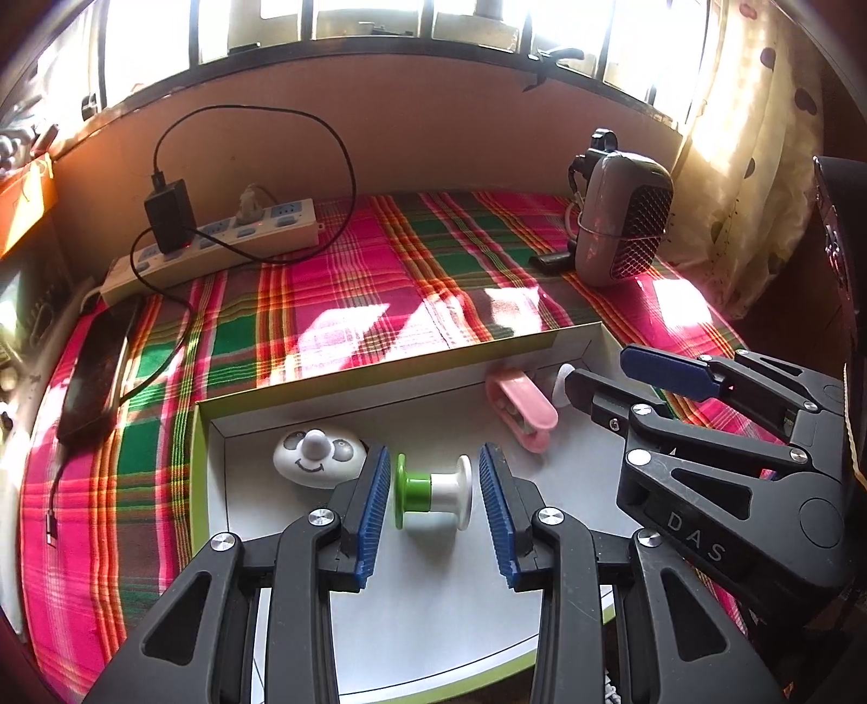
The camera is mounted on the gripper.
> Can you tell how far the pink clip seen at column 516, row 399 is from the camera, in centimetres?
Roughly 17 centimetres from the viewpoint.
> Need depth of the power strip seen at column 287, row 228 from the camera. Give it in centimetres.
Somewhere near 27 centimetres.
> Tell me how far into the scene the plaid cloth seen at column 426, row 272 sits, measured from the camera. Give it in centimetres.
It's roughly 28 centimetres from the lens.
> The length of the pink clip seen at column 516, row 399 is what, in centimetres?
Looks like 5 centimetres.
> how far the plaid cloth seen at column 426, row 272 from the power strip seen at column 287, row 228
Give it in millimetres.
Roughly 138 millimetres.
